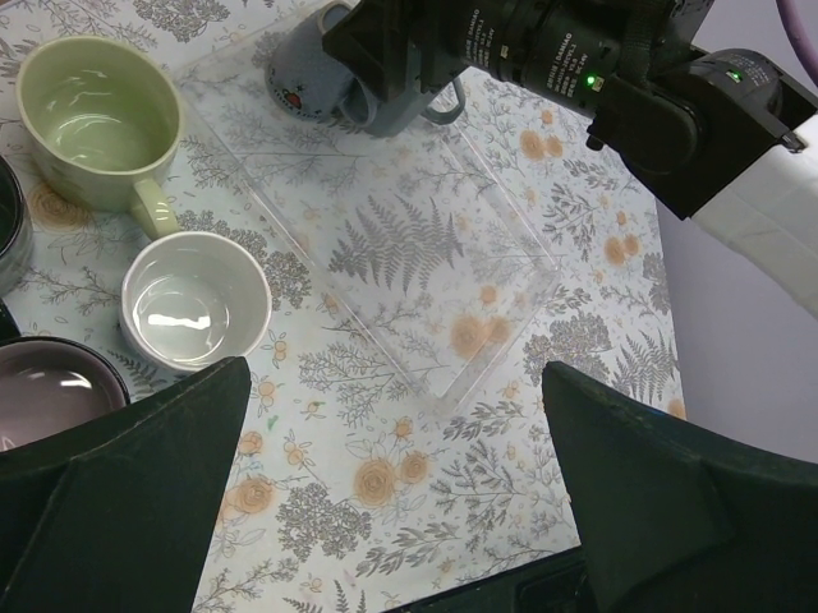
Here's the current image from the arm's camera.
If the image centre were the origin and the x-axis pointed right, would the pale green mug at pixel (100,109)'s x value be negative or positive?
negative

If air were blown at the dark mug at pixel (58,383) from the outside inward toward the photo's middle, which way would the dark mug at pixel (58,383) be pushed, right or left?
right

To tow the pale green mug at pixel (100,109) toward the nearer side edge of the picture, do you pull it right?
no

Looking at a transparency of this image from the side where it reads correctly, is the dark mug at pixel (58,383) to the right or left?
left

